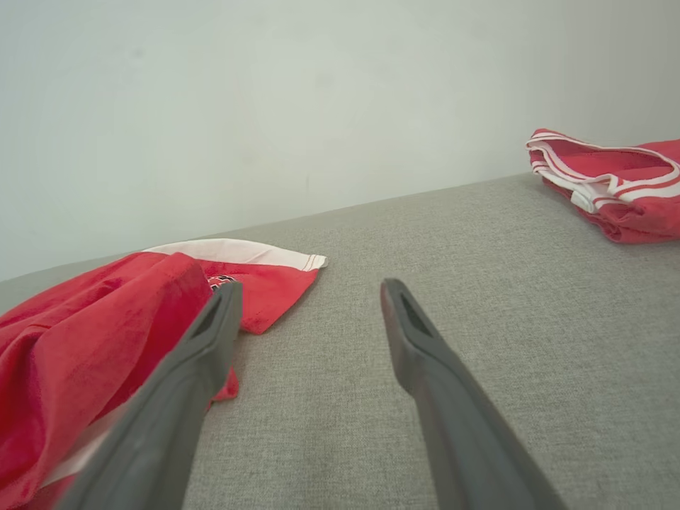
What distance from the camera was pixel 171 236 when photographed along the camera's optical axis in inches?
25.80

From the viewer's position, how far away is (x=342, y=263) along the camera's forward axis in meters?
0.301

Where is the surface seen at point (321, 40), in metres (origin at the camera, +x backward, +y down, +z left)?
(-0.507, -0.303, 0.026)

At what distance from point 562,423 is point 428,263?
0.143m

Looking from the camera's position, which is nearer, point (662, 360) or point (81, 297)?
point (662, 360)

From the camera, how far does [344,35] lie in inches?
19.85

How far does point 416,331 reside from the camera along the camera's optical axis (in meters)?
0.087

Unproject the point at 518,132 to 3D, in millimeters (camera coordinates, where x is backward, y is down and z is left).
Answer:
(-544, -183, -268)

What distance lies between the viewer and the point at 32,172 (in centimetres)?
61.8

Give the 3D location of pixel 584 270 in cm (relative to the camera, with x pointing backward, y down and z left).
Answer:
(-23.3, 1.0, -16.1)

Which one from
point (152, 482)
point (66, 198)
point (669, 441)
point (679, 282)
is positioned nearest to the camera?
point (152, 482)

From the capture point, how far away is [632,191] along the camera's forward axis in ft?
0.753

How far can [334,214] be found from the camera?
420 mm

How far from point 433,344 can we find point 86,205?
2.503 ft

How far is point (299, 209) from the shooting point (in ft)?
2.031

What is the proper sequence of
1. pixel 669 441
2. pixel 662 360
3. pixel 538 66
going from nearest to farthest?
pixel 669 441 → pixel 662 360 → pixel 538 66

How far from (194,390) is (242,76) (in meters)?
0.560

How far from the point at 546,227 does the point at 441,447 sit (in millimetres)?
273

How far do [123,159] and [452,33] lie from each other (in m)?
0.556

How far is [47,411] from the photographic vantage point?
16.6 cm

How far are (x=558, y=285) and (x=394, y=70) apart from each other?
1.357ft

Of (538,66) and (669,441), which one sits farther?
(538,66)

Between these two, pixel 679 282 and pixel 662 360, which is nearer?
pixel 662 360
